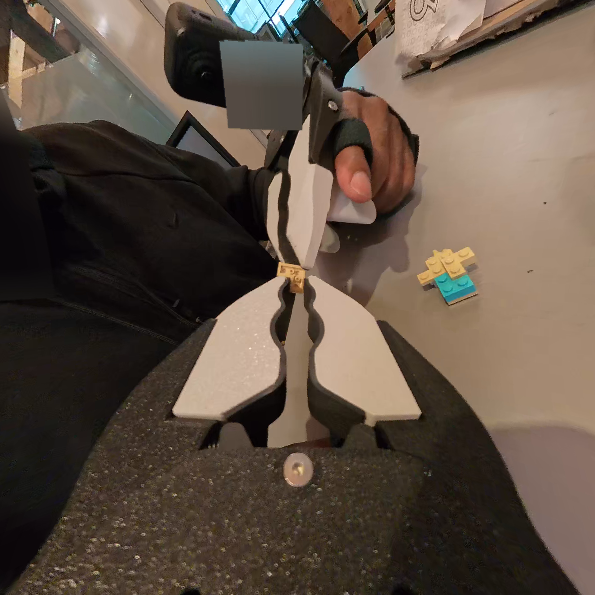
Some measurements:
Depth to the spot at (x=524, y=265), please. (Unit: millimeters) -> ~136 mm
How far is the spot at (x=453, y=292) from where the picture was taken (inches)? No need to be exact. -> ~6 in
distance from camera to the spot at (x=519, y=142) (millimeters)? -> ~181 mm
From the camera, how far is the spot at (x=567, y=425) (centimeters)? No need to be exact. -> ~10 cm
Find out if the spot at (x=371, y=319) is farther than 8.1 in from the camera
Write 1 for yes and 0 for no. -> 0
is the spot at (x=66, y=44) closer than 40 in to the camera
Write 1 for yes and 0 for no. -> 0
